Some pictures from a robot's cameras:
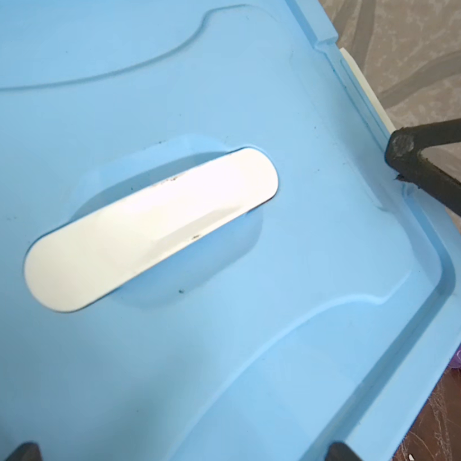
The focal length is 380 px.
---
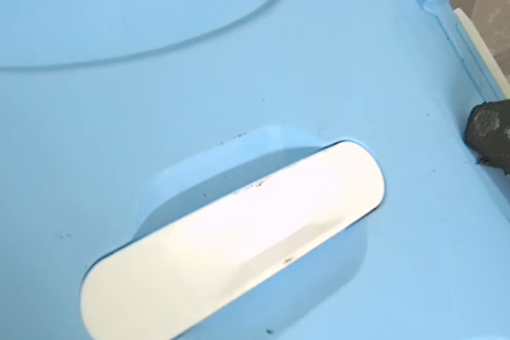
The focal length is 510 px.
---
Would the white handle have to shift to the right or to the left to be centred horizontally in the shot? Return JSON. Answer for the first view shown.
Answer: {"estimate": "right"}
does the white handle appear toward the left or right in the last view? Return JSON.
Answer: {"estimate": "left"}
